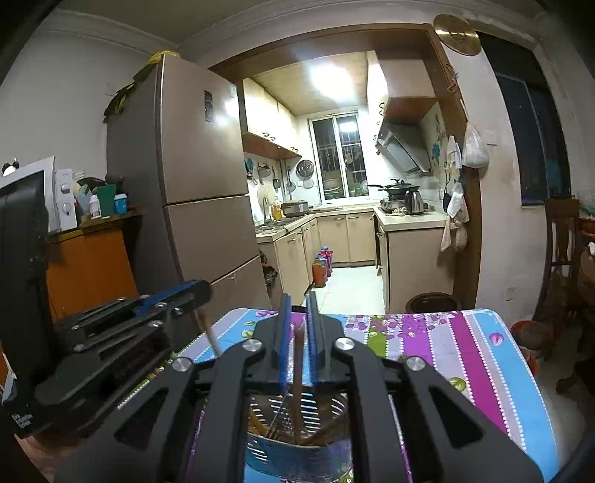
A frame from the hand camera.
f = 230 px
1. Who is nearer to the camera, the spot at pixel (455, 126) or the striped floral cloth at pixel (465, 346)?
striped floral cloth at pixel (465, 346)
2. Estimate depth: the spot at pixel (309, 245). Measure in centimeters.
255.2
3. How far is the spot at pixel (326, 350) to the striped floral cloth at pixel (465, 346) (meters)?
0.451
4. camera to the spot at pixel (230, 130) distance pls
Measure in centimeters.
105.0
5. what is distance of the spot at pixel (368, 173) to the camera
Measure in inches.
124.6
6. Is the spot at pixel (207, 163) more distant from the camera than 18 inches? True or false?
true
